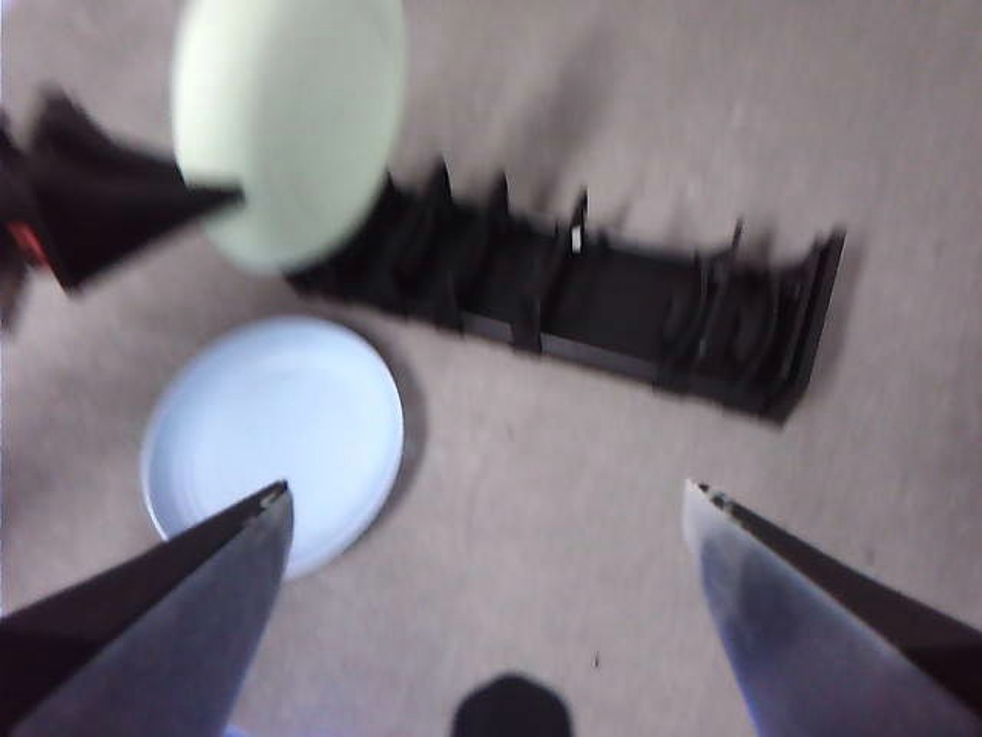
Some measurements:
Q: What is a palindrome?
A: A palindrome is a word or phrase that reads the same forwards and backwards.
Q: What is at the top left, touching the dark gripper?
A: A pale green plate
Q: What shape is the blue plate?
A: The blue plate is round.
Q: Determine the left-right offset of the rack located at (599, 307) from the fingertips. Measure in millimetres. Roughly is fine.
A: right: 75 millimeters
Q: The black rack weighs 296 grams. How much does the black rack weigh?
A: 296 grams
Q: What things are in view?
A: Two plates, a black rack, gripper fingers, another dark gripper
